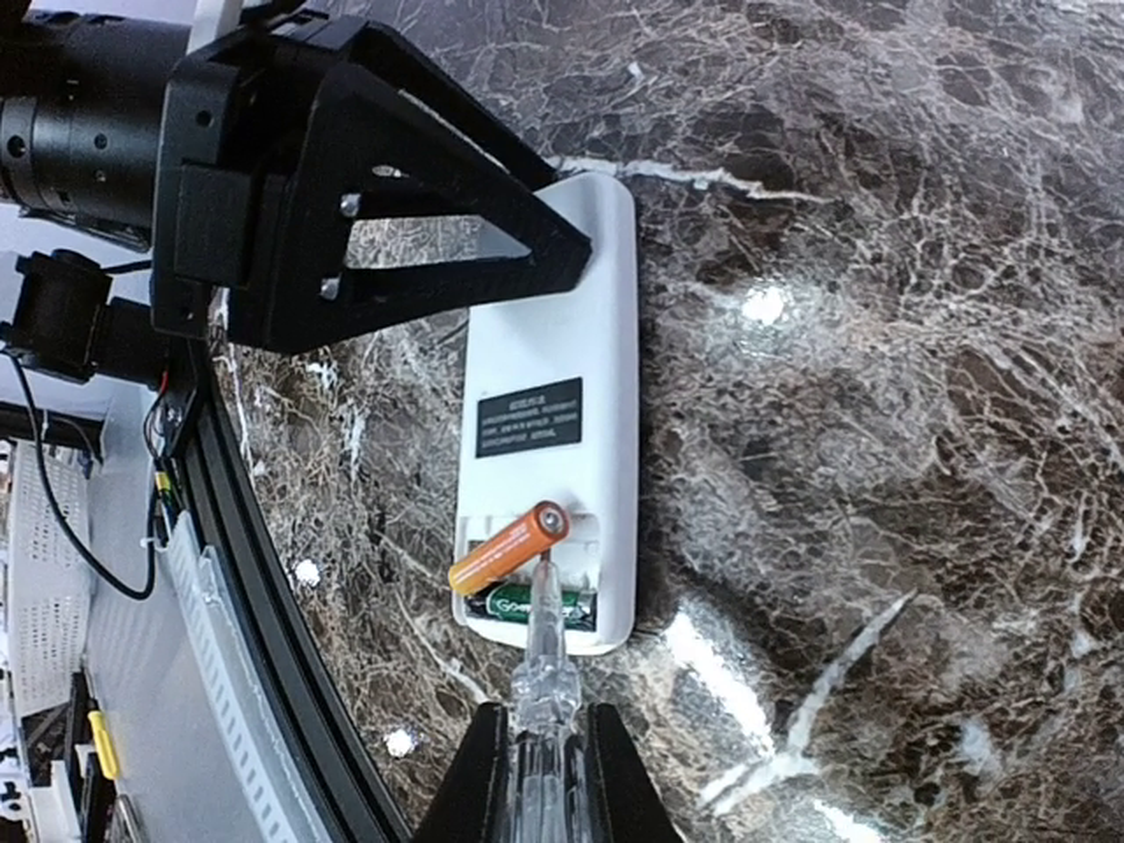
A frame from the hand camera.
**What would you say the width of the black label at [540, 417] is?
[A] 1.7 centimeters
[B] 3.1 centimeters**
A

